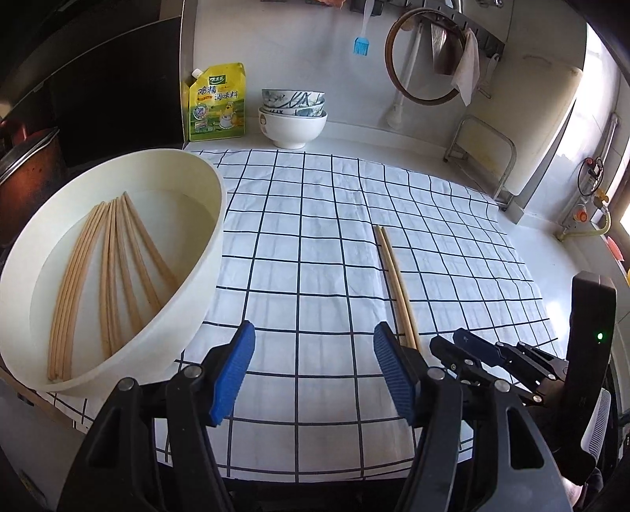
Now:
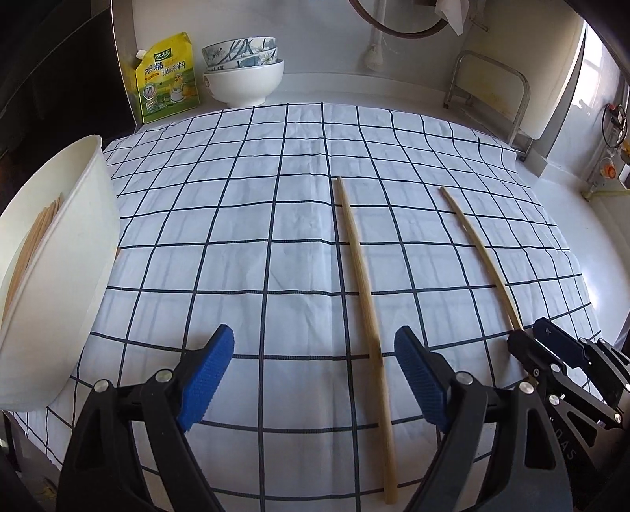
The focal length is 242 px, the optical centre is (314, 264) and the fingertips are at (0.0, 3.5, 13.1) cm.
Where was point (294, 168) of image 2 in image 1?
[346, 214]
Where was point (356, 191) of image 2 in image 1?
[390, 236]
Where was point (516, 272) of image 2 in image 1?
[490, 294]
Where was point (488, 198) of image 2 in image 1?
[473, 244]
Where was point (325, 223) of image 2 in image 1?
[375, 256]
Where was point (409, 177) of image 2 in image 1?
[421, 228]
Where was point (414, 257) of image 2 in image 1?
[427, 281]
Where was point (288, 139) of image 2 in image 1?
[336, 188]
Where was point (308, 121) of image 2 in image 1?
[348, 174]
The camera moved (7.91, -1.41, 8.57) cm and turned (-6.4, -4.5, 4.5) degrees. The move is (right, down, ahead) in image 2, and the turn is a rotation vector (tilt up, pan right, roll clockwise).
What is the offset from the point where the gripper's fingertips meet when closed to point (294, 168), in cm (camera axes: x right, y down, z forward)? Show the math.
Same point in image 1: (346, 214)
Lens distortion: small
With the camera's turn undone = (346, 214) rotated by (6.4, 4.5, -4.5) degrees = (362, 181)
Disparity in x = 362 - 294 = 68 px
Pixels from centre = 362 - 314 = 48 px
Depth = (focal length * move right - pixels from centre * move ahead) / disparity = (242 * 7.91 - 48 * 8.57) / 68 = (1914.22 - 411.36) / 68 = 1502.86 / 68 = 22.1 cm
Right of the camera: about -2.0 cm
Down from the camera: about -9.3 cm
From the fingertips = (right, down, depth) - fingertips = (-2.0, -9.3, 22.1) - (0.0, 3.5, 13.1) = (-2.0, -12.8, 9.0) cm
If I closed now, would that point be between the fingertips? no
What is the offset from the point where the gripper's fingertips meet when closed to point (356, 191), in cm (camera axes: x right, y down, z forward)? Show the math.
Same point in image 1: (390, 236)
Lens distortion: small
With the camera's turn undone = (390, 236) rotated by (6.4, 4.5, -4.5) degrees = (410, 200)
Disparity in x = 410 - 356 = 54 px
Pixels from centre = 410 - 314 = 96 px
Depth = (focal length * move right - pixels from centre * move ahead) / disparity = (242 * 7.91 - 96 * 8.57) / 54 = (1914.22 - 822.72) / 54 = 1091.5 / 54 = 20.2 cm
Right of the camera: about 3.7 cm
Down from the camera: about -6.4 cm
From the fingertips = (right, down, depth) - fingertips = (3.7, -6.4, 20.2) - (0.0, 3.5, 13.1) = (3.7, -9.9, 7.1) cm
If I closed now, would that point be between the fingertips? no
